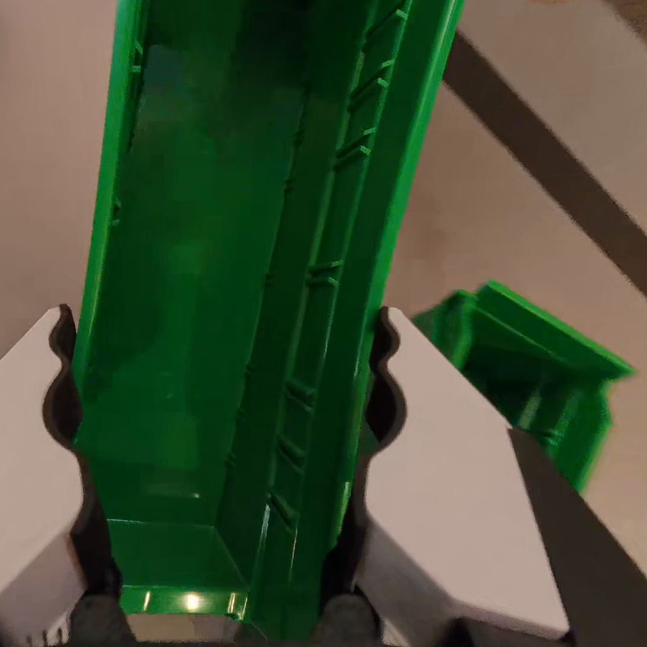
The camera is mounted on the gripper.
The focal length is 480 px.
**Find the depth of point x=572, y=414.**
Close to 12.8 inches.

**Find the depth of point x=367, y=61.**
Close to 7.7 inches.

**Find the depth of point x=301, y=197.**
Close to 8.5 inches.

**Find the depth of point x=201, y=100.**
Close to 8.4 inches.

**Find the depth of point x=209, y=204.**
Close to 8.6 inches.

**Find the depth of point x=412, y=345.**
Close to 4.6 inches.

